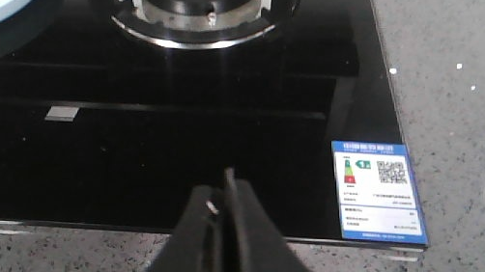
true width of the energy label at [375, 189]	5 cm
